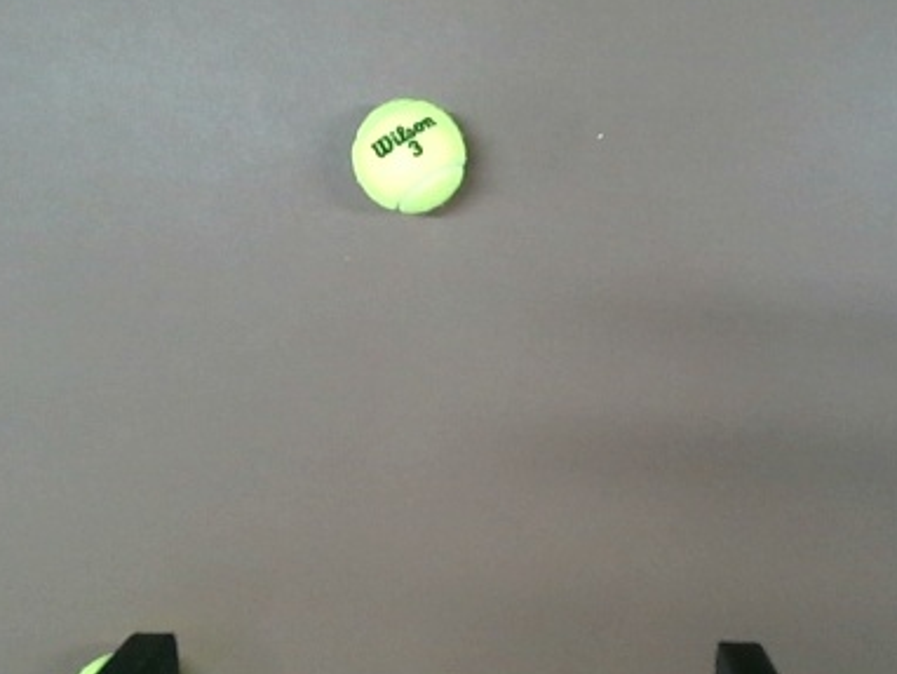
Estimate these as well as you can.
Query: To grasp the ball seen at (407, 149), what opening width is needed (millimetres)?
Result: 67mm
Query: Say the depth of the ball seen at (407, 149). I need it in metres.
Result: 0.53m
